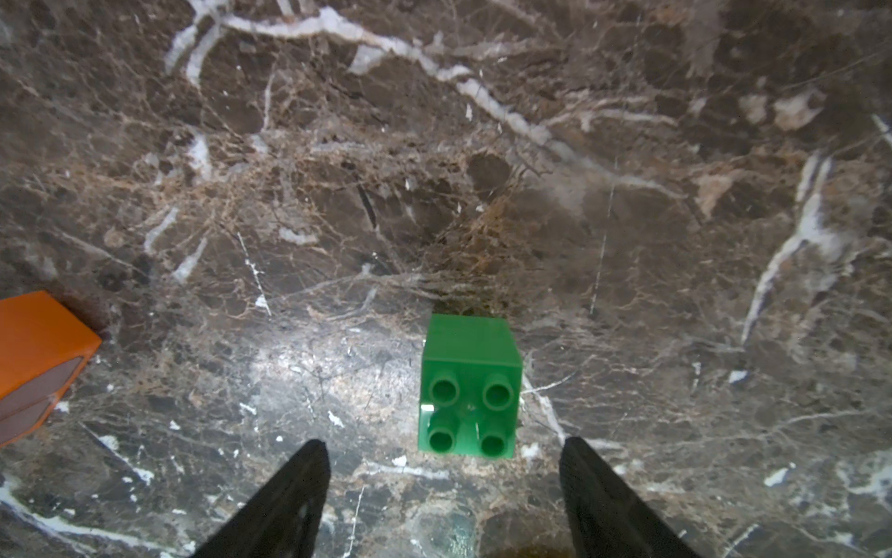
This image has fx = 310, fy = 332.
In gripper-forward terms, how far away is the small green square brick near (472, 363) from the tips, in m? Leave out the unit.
0.012

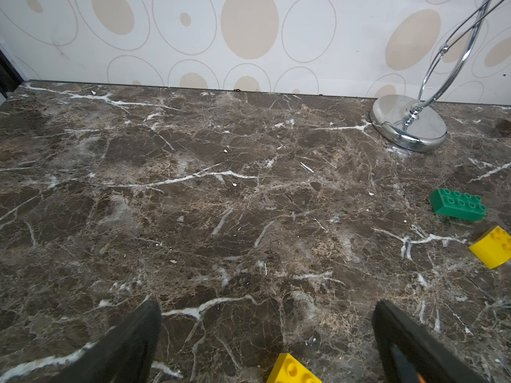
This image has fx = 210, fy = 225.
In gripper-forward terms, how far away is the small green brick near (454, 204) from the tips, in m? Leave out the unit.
0.208

